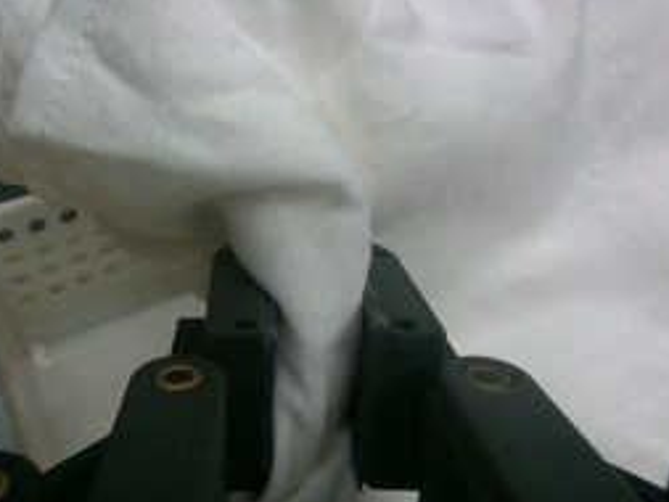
[request] Depth estimate for the white perforated basket seen at (33, 299), please. Give it in cm. Reply in plain English.
[reply] Somewhere near 27.3 cm.
[request] What's the z-distance of the point at (437, 228) from the camera? Give it in cm. Reply in plain English.
[reply] Around 12.5 cm.
[request] Could you check which is nearer to the camera, the white cloth seen at (308, 336) or the point at (411, 204)? Reply in plain English.
[reply] The white cloth seen at (308, 336) is closer.
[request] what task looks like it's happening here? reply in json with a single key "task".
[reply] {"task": "gripping and handling a white cloth near a basket"}
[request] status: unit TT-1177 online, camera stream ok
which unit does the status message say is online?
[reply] unit TT-1177
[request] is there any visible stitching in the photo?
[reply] yes, there's a line of stitching near the upper left.
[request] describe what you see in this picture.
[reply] a black two-jaw gripper is pinching a bunched-up piece of white fabric, with part of a pale plastic basket with holes visible on the left.
[request] Quick one: depth of the point at (593, 365)? Give it in cm. Reply in plain English.
[reply] The depth is 13.8 cm.
